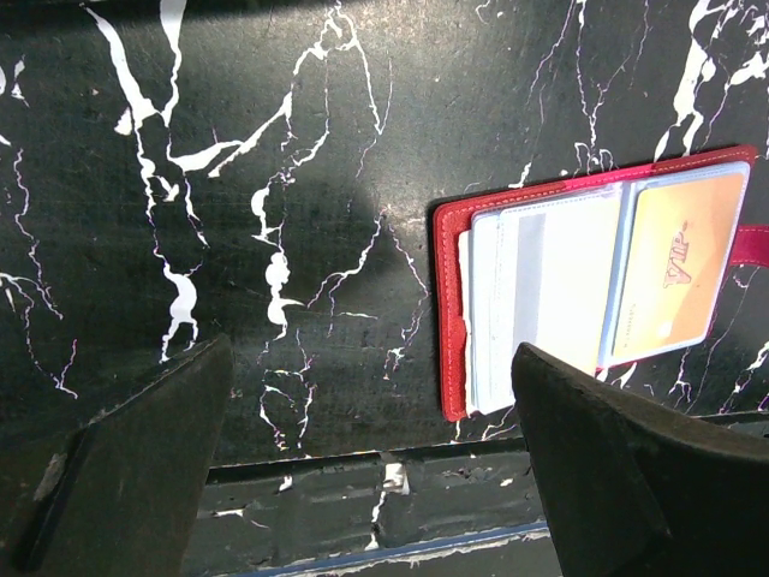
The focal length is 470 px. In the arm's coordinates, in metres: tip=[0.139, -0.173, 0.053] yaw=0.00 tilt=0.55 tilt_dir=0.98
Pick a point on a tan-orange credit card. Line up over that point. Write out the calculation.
Tan-orange credit card: pixel (685, 221)
Going straight down, the gripper lands at: (339, 301)
Error right in the picture ≈ 0.155 m
Error up in the picture ≈ 0.022 m
Picture right, in the arm's axes = (cos(yaw), sin(yaw)) = (cos(0.00), sin(0.00)) = (1.000, 0.000)
Picture up, in the arm's axes = (-sin(yaw), cos(yaw)) = (0.000, 1.000)
Move = error right × picture right + error up × picture up = 0.155 × (1.000, 0.000) + 0.022 × (0.000, 1.000) = (0.155, 0.022) m
New position = tip + move = (0.139, -0.173) + (0.155, 0.022) = (0.294, -0.151) m
Distance to move = √(0.155² + 0.022²) = 0.157 m
Already lined up (within 0.02 m)? 0.157 ≥ 0.02, so no
